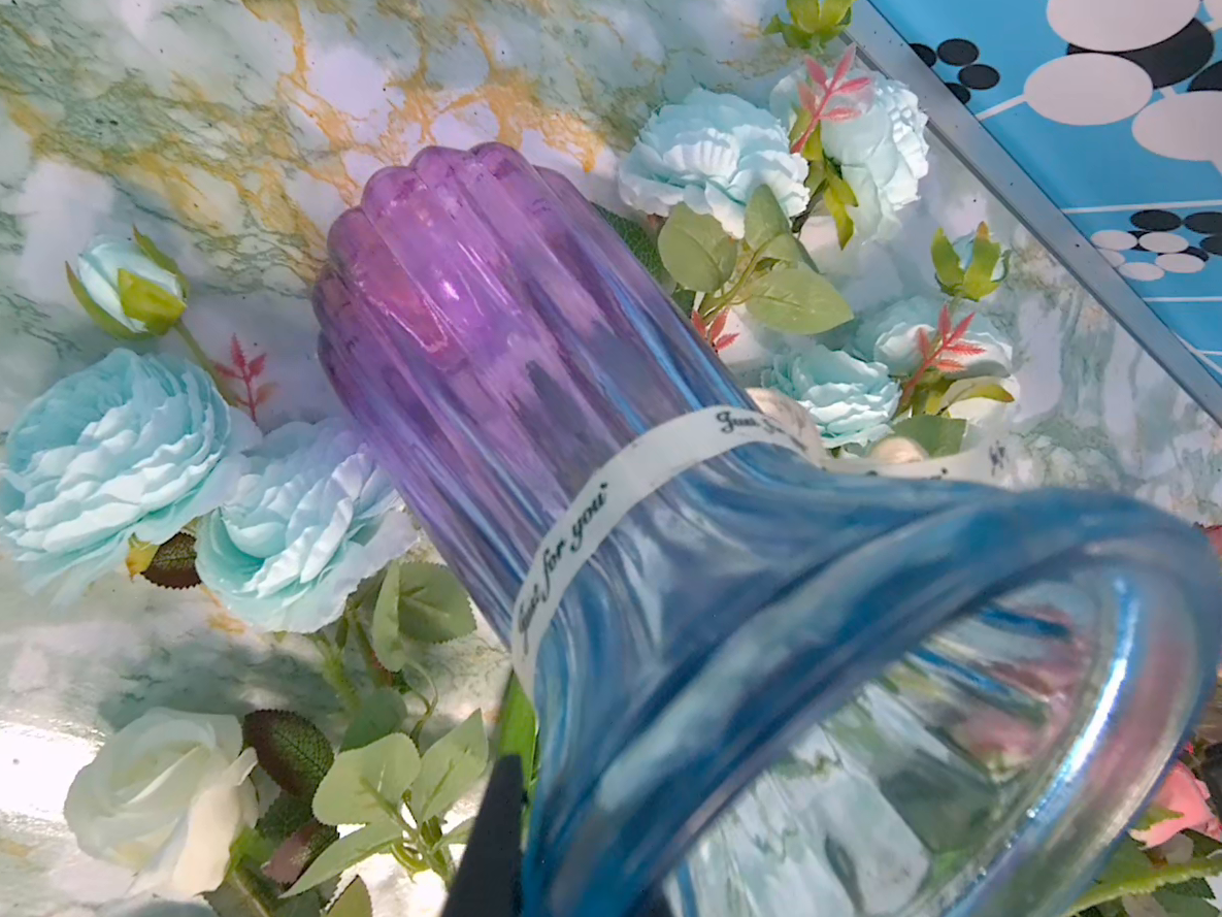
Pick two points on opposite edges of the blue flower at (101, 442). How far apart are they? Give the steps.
Real size ≈ 5.7 cm
Opposite edges: (63, 378), (162, 541)
Size in the image = √((162 - 63)² + (541 - 378)²) = 191 px
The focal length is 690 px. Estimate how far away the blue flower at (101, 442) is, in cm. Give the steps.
Depth = focal length · real size / size in the image = 690 · 5.7 / 191 = 20.6 cm
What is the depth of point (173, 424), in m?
0.20
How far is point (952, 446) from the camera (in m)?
0.31
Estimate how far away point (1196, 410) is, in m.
0.53
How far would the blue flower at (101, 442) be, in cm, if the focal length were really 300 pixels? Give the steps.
Depth = focal length · real size / size in the image = 300 · 5.7 / 191 = 9.0 cm
